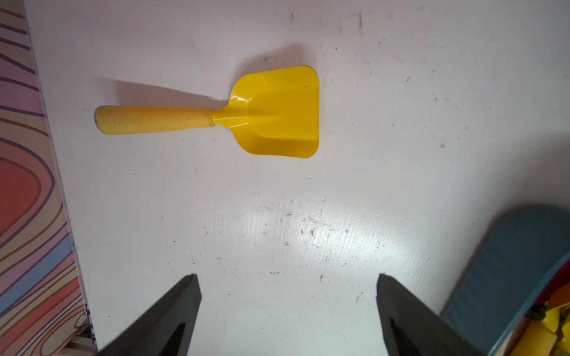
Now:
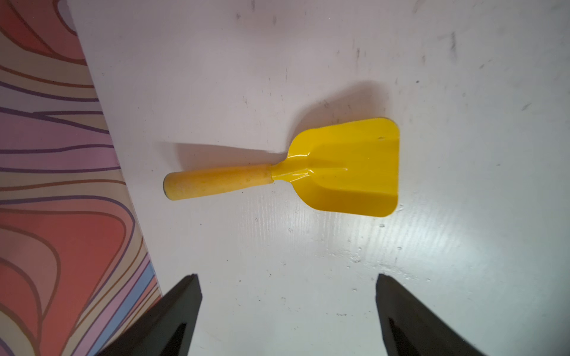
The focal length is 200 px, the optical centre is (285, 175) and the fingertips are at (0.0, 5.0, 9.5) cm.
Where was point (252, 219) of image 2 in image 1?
[191, 169]
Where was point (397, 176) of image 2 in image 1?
[317, 122]
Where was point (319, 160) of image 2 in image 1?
[258, 109]
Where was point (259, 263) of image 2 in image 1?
[196, 219]
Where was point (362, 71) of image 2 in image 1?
[295, 33]
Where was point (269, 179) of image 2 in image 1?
[210, 121]
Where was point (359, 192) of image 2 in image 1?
[290, 139]
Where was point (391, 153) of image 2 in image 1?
[313, 101]
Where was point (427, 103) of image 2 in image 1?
[342, 67]
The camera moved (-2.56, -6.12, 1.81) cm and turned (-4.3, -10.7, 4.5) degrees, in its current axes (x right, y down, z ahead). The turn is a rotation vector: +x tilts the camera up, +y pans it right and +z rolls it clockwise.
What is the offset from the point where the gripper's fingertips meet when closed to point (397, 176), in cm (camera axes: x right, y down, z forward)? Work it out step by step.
Same point in image 1: (317, 122)
Lens distortion: small
Without the rotation = (317, 122) rotated by (4.3, 10.7, -4.5) degrees = (353, 98)
Shift in y = 98 - 176 = -78 px
Pixels from centre = 98 - 175 = -77 px
Depth = (focal length · move down - pixels from centre · move ahead) / shift = (200 · (-6.12) - (-77) · 1.81) / (-78) = (-1224 - (-139.37)) / (-78) = -1084.63 / (-78) = 13.9 cm
Right of the camera = (x - centre x) · depth / focal length = (397 - 285) · 13.9 / 200 = 7.8 cm
Down from the camera = (y - centre y) · depth / focal length = (176 - 175) · 13.9 / 200 = 0.1 cm
From the fingertips = (right, down, depth) - fingertips = (7.8, 0.1, 13.9) - (0.0, 5.0, 9.5) = (7.8, -4.9, 4.4) cm
Is that point where the fingertips would close? no
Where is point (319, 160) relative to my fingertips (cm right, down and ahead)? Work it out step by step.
Same point in image 1: (258, 109)
Lens distortion: small
Without the rotation = (258, 109) rotated by (4.3, 10.7, -4.5) degrees = (289, 94)
Shift in y = 94 - 160 = -66 px
Pixels from centre = 94 - 175 = -81 px
Depth = (focal length · move down - pixels from centre · move ahead) / shift = (200 · (-6.12) - (-81) · 1.81) / (-66) = (-1224 - (-146.61)) / (-66) = -1077.39 / (-66) = 16.3 cm
Right of the camera = (x - centre x) · depth / focal length = (319 - 285) · 16.3 / 200 = 2.8 cm
Down from the camera = (y - centre y) · depth / focal length = (160 - 175) · 16.3 / 200 = -1.2 cm
From the fingertips = (right, down, depth) - fingertips = (2.8, -1.2, 16.3) - (0.0, 5.0, 9.5) = (2.8, -6.2, 6.8) cm
Is that point where the fingertips would close? no
